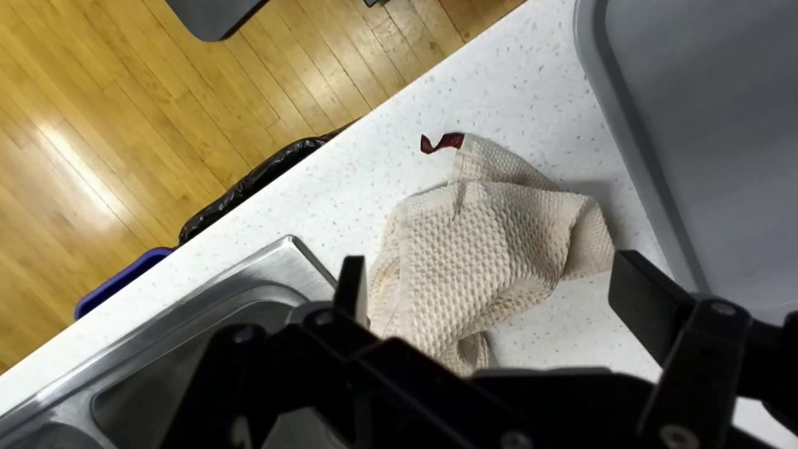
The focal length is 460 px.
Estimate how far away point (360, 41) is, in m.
1.144
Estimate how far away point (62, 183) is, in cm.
150.6
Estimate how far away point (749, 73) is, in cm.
27.4
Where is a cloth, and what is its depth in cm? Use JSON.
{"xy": [494, 236], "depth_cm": 28.3}
